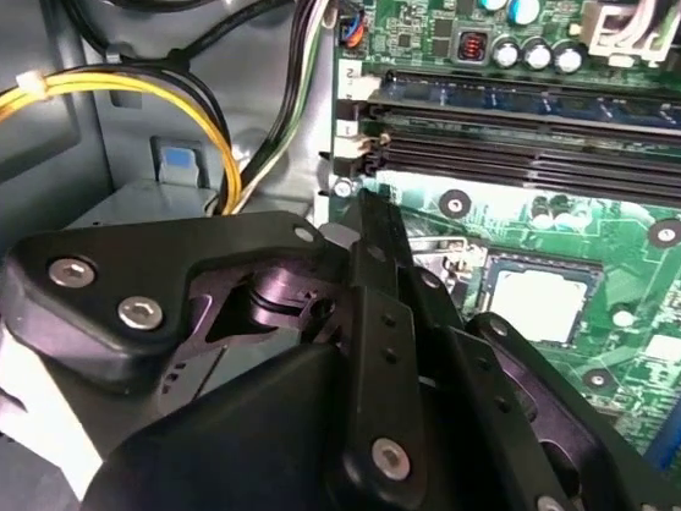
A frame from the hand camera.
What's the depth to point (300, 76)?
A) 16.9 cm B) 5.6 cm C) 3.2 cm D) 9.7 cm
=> A
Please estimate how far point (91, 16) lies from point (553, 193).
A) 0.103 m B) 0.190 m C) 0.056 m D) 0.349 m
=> B
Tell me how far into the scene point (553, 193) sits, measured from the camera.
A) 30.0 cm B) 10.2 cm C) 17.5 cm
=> C
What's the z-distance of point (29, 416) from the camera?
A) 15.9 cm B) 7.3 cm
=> B
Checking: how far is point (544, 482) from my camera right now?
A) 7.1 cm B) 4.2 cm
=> A
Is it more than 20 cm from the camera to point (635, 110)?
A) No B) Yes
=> A
